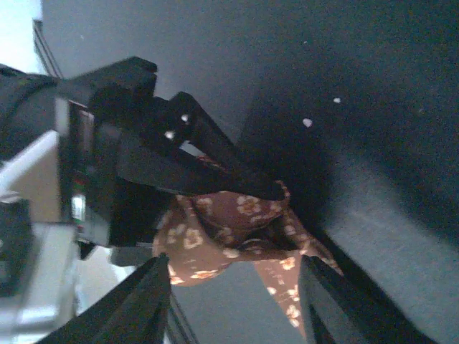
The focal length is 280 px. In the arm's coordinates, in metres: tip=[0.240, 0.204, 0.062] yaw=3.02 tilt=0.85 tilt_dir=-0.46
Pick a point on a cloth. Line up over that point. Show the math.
Cloth: at (209, 232)
Going straight down, the gripper lands at: (325, 224)
Offset right in the picture ~ -0.026 m
Offset up in the picture ~ 0.003 m
Picture right, in the arm's axes = (cos(yaw), sin(yaw)) = (cos(3.02), sin(3.02)) = (-0.993, 0.121)
Picture up, in the arm's axes = (-sin(yaw), cos(yaw)) = (-0.121, -0.993)
Move = offset right * picture right + offset up * picture up = -0.026 * (-0.993, 0.121) + 0.003 * (-0.121, -0.993) = (0.025, -0.006) m
New position = tip + move = (0.240, 0.204) + (0.025, -0.006) = (0.265, 0.198) m
Length of the move = sqrt(0.025**2 + (-0.006)**2) = 0.026 m
Lined up to begin with (within 0.02 m)? 0.026 >= 0.02, so no
